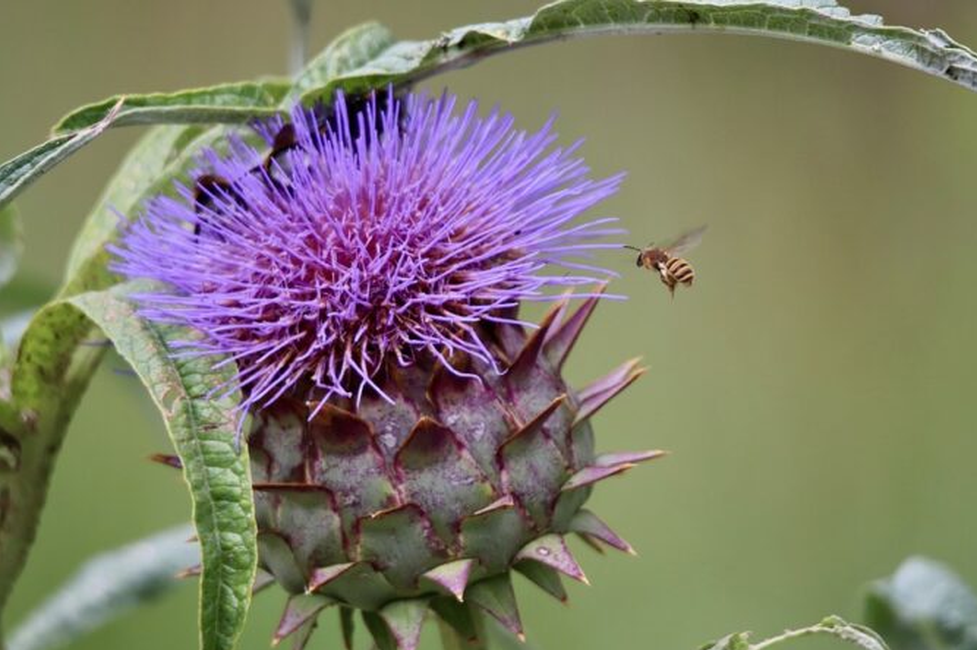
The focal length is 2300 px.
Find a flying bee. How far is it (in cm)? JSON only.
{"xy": [670, 259], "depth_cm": 37.6}
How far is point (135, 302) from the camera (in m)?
0.343
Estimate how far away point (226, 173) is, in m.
0.345
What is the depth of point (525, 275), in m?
0.341
